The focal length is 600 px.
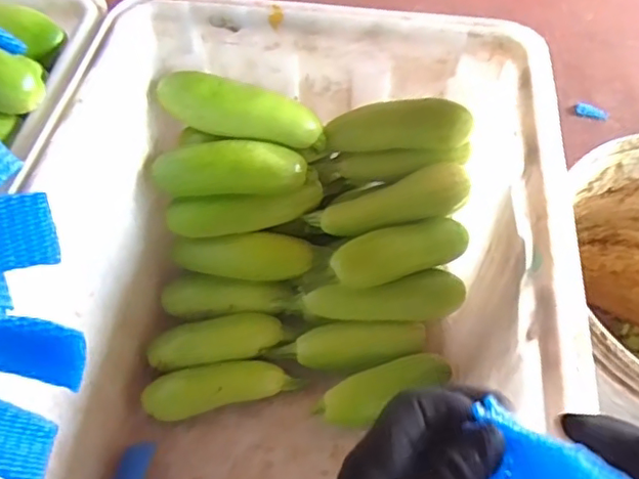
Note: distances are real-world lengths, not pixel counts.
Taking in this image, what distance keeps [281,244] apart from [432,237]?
0.692 feet

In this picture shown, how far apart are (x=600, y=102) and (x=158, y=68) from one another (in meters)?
0.830

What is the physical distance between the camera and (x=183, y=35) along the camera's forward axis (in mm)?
727

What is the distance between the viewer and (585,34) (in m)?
1.236

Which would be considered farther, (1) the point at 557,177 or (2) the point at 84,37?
(2) the point at 84,37

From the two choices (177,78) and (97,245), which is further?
(177,78)

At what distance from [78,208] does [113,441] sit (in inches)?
11.79

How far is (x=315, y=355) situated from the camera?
80.5 centimetres

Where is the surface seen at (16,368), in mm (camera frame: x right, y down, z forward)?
(-225, 96, 449)

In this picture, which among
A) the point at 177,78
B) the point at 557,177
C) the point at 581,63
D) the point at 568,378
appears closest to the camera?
the point at 568,378

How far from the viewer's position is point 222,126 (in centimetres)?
72.0

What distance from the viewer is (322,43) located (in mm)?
708

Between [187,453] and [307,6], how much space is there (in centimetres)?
56.0

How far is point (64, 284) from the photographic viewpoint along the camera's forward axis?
608 mm

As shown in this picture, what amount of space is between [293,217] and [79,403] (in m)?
0.340

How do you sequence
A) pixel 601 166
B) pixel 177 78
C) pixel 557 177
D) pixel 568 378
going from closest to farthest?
pixel 568 378
pixel 557 177
pixel 601 166
pixel 177 78

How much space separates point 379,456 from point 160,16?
2.012 ft

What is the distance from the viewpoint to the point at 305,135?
2.410 ft

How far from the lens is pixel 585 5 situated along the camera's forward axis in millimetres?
1285

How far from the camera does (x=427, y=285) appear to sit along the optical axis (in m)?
0.780

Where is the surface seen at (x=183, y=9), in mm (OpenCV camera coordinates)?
(-158, -268, 703)

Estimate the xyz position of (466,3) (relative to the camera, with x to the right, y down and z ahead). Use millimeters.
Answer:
(306, -491, 1255)

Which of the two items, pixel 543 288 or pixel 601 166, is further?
pixel 601 166
